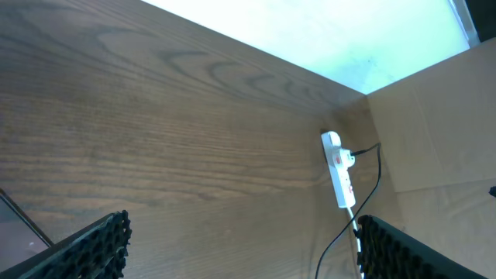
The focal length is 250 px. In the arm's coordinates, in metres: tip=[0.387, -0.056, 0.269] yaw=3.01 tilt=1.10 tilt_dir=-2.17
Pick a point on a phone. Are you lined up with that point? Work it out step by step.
Phone: pixel (25, 240)
Where the gripper would land if lowered straight down: (85, 249)
Offset right in the image ≈ -0.055 m
Offset up in the image ≈ 0.007 m
Image right, in the arm's axes = (cos(yaw), sin(yaw)) = (cos(3.01), sin(3.01)) = (-0.991, 0.131)
Image up, in the arm's axes = (-sin(yaw), cos(yaw)) = (-0.131, -0.991)
Move = offset right · image right + offset up · image up = -0.055 · (-0.991, 0.131) + 0.007 · (-0.131, -0.991) = (0.054, -0.014) m
Goal = tip + move = (0.387, -0.056) + (0.054, -0.014) = (0.441, -0.070) m
Distance to move = √(0.054² + (-0.014)²) = 0.056 m
Lined up (within 0.02 m)? 0.056 ≥ 0.02, so no
